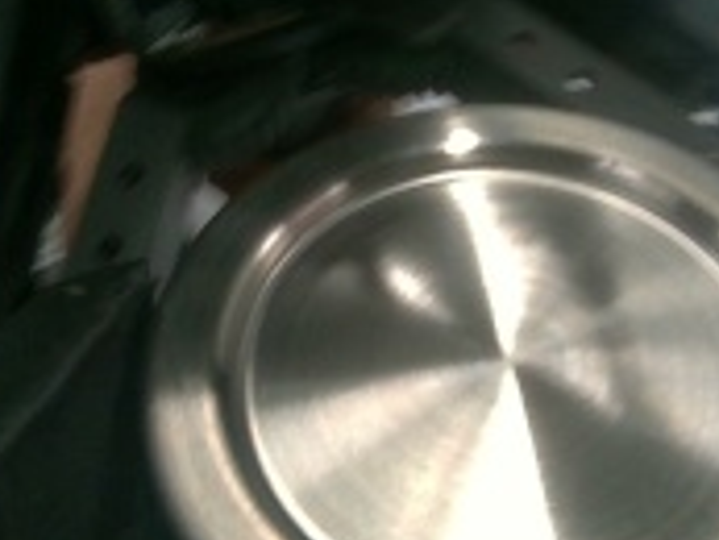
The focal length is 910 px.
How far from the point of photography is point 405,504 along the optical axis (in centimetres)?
7.2

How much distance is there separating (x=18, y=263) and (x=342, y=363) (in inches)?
2.49

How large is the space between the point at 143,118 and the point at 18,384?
6.1 centimetres

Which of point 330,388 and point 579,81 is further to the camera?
point 579,81

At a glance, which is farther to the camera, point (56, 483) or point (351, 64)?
point (351, 64)

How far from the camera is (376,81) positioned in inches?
5.10

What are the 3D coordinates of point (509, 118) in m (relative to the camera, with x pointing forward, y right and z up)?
(0.092, 0.015, 0.016)

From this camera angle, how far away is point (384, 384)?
0.255ft

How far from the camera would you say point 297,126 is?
13.1cm

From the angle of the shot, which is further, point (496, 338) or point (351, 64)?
point (351, 64)

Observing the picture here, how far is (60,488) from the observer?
2.77 inches

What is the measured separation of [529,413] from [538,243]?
0.057 ft

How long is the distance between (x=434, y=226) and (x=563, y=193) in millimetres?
13

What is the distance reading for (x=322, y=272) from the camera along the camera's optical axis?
8.4cm

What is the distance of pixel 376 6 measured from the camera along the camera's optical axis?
120mm

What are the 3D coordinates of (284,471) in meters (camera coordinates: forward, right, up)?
(0.073, -0.006, -0.016)

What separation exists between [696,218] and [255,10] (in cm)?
6.4

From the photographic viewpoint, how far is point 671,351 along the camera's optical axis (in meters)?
0.079

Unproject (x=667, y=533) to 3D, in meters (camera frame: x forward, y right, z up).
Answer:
(0.070, 0.024, -0.021)

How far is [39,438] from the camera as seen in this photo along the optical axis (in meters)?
0.067

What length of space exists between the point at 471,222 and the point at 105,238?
0.055 metres
